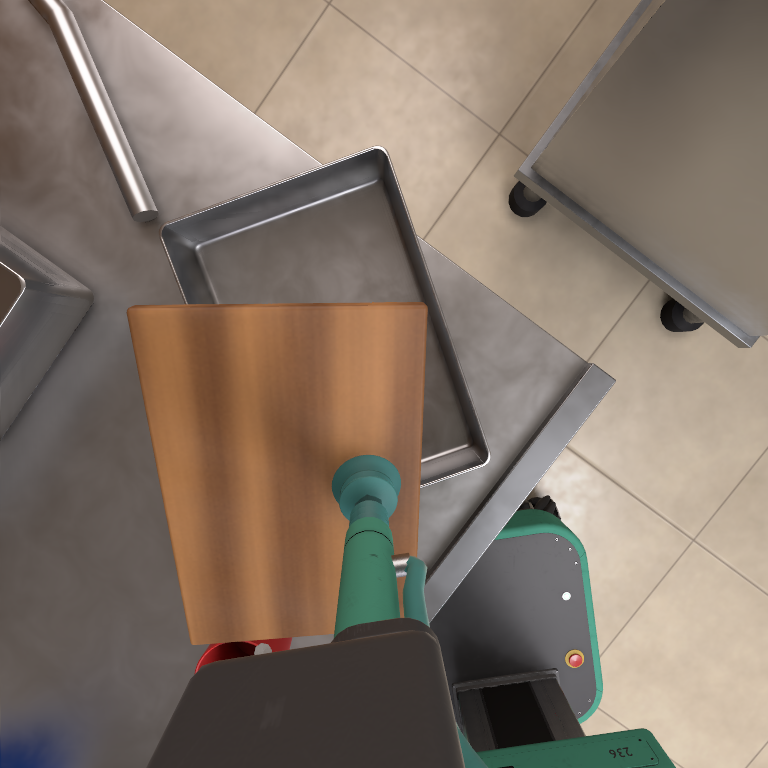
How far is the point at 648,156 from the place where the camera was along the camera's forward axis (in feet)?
2.59

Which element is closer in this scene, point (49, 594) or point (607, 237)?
point (49, 594)

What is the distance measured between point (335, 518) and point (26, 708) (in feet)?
1.69

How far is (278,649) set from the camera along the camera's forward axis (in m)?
0.40

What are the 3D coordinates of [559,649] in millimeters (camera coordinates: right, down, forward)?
(440, 665, 1143)

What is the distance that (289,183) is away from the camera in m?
0.38

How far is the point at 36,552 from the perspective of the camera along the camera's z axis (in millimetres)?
466

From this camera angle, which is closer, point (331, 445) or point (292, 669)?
point (292, 669)

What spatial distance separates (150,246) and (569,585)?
3.804 ft

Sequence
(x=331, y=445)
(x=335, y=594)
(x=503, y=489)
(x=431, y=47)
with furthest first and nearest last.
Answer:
(x=431, y=47) > (x=503, y=489) > (x=335, y=594) > (x=331, y=445)

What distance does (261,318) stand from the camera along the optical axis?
0.602ft

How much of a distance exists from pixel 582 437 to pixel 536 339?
1040mm

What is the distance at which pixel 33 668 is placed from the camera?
47.5 centimetres

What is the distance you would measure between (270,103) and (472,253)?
715mm

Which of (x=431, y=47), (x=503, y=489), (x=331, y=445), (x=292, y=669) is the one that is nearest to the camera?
(x=292, y=669)

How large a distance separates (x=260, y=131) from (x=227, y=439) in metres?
0.36

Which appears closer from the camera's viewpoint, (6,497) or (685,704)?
(6,497)

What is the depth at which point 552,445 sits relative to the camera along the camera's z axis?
0.45 metres

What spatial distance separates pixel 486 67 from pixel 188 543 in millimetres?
1495

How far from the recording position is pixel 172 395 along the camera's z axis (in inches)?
7.52

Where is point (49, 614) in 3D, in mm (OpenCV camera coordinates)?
(-345, 238, 471)

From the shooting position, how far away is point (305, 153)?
43.6 cm

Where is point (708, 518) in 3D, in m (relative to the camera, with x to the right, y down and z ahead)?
(0.986, 0.409, 1.385)
